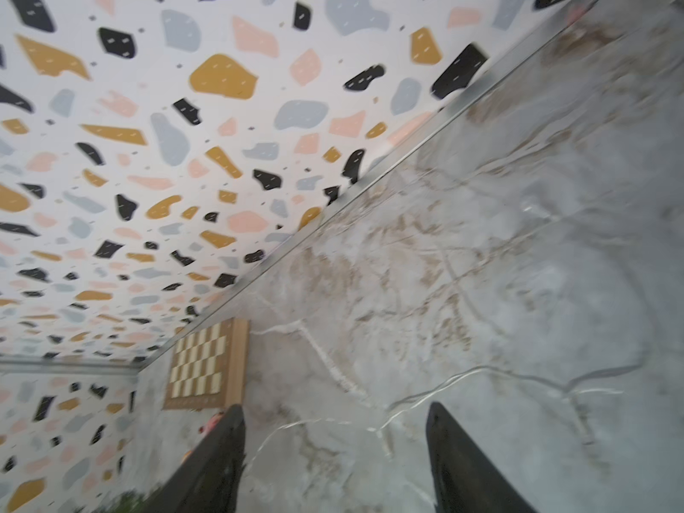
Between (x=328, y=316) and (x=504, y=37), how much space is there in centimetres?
32.7

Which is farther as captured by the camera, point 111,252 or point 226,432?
point 111,252

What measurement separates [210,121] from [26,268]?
0.417 metres

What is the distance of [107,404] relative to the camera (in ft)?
2.536

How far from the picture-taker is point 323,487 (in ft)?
0.942

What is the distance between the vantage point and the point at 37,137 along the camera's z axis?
294 millimetres

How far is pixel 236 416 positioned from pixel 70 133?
370 mm

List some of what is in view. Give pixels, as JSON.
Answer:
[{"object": "string lights", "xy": [482, 369]}]

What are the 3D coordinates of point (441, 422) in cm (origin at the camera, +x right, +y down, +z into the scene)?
(2.9, 4.5, 8.4)

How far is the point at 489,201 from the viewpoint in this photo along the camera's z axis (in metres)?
0.251

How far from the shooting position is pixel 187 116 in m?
0.302

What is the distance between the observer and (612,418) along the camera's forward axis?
0.554 ft

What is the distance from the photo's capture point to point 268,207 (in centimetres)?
42.6

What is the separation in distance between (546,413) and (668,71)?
0.224m

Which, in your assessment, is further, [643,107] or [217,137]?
[217,137]

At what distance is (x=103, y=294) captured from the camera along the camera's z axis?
54.0cm

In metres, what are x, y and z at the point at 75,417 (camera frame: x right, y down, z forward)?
(-0.683, 0.382, 0.719)

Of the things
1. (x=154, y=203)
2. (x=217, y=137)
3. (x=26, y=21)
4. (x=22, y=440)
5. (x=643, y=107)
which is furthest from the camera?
(x=22, y=440)
